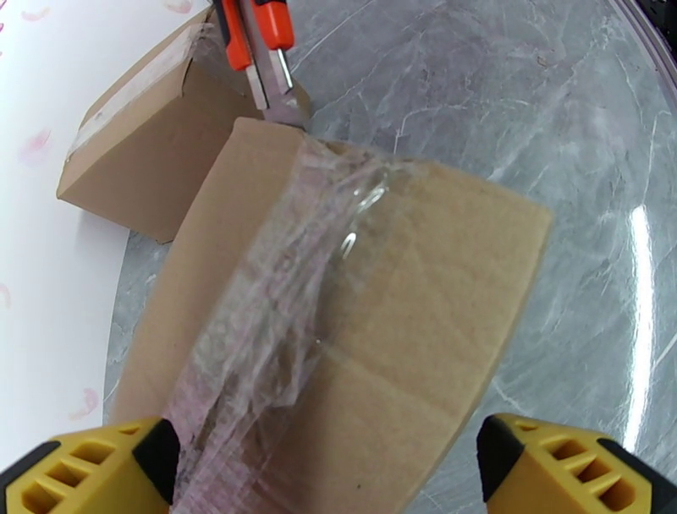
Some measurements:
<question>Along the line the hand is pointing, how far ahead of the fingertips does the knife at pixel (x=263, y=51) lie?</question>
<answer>Approx. 0.084 m</answer>
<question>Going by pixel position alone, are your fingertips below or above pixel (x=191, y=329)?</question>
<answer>Below</answer>
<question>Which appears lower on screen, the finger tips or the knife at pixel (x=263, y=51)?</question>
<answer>The finger tips</answer>
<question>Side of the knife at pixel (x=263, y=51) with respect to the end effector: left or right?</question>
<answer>Left</answer>
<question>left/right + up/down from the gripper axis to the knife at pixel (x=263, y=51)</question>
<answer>Left: 0.028 m, up: 0.104 m</answer>
